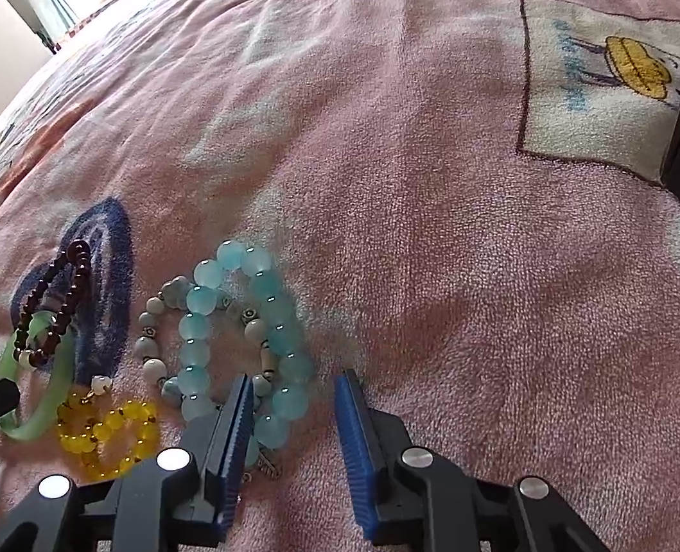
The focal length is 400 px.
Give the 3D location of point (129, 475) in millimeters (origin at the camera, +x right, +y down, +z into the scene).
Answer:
(-41, 40, 63)

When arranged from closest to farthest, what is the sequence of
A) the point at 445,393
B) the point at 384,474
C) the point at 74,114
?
the point at 384,474 → the point at 445,393 → the point at 74,114

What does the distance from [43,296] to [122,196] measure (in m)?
0.08

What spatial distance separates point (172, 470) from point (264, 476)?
0.05 m

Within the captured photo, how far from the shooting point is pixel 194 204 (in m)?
0.17

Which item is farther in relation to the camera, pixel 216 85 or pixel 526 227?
pixel 216 85

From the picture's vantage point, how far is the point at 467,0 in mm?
208

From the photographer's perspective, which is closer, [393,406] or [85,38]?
[393,406]

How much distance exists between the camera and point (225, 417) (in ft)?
0.30

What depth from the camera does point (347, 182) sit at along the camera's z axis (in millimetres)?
142

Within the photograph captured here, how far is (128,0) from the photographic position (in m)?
0.83

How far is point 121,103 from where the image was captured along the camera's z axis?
283 mm

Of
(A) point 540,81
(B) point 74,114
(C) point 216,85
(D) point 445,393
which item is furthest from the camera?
(B) point 74,114

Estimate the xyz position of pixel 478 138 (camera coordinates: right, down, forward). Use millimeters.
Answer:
(52, -50, 133)

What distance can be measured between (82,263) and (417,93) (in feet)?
0.60

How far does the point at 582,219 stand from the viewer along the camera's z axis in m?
0.10

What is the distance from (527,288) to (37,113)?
2.156ft

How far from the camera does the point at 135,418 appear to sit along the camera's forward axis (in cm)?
13.1

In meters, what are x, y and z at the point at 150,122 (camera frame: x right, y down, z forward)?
(-0.125, -0.106, 0.231)

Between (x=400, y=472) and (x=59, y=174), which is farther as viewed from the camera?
(x=59, y=174)

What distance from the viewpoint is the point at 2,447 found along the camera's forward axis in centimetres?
13.6

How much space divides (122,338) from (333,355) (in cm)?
9.9

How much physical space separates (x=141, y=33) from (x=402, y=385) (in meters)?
0.59
